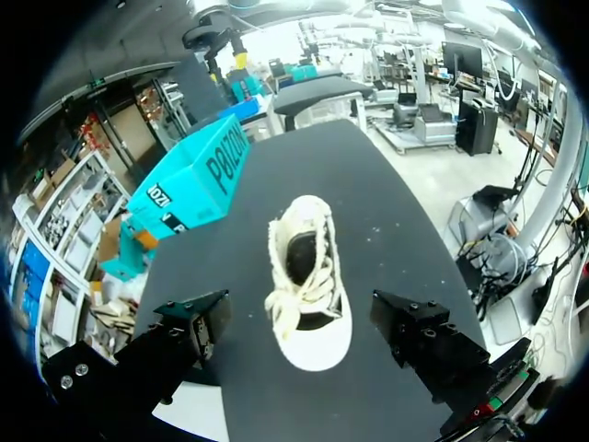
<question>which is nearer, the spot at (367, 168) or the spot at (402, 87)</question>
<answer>The spot at (367, 168)</answer>
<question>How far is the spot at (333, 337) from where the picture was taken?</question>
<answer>About 18.3 centimetres</answer>
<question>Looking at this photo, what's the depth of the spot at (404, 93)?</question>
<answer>About 165.4 centimetres</answer>
